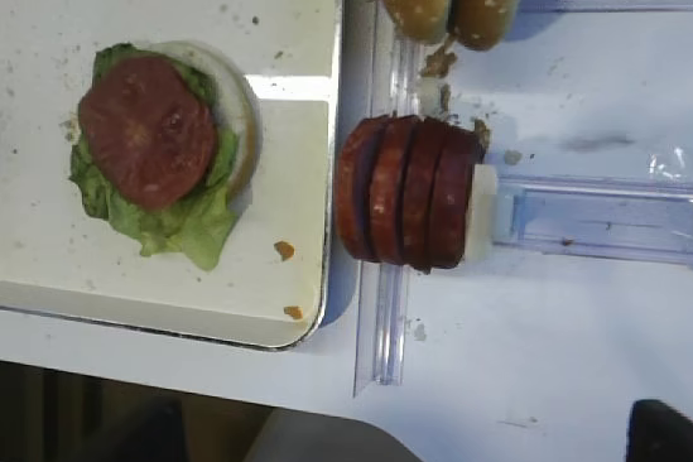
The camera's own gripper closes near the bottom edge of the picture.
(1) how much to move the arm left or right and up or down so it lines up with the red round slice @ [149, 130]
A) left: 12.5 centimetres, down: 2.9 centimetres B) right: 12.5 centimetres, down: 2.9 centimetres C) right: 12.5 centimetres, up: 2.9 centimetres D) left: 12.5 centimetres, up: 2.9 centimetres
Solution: D
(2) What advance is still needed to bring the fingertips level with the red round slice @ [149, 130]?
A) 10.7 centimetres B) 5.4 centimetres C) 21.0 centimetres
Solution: C
